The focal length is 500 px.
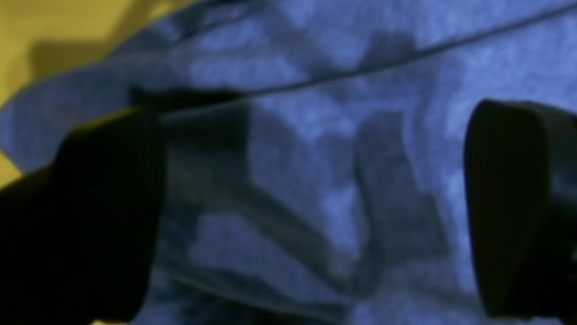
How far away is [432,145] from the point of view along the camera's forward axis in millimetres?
159

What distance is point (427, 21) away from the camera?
0.171m

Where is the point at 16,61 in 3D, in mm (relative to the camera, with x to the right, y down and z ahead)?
(-108, -40, 208)

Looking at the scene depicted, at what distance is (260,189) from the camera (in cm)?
18.6

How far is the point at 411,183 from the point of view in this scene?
0.162m

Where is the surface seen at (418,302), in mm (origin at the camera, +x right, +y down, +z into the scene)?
(44, 47, 162)

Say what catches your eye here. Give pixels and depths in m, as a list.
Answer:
- t-shirt [553,30]: 0.170 m

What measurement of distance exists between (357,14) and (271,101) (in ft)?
0.142

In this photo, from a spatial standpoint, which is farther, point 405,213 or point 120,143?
point 405,213

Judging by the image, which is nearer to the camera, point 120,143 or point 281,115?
point 120,143

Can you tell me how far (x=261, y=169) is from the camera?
18.2 cm

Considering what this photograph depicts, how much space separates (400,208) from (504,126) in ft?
0.278

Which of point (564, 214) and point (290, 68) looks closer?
point (564, 214)

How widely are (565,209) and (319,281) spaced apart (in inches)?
5.06

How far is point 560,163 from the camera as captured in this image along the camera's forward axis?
2.63 inches

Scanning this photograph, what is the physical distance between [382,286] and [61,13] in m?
0.162

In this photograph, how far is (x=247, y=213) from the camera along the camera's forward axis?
18.9 centimetres

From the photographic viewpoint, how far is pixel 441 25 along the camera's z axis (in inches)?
6.72
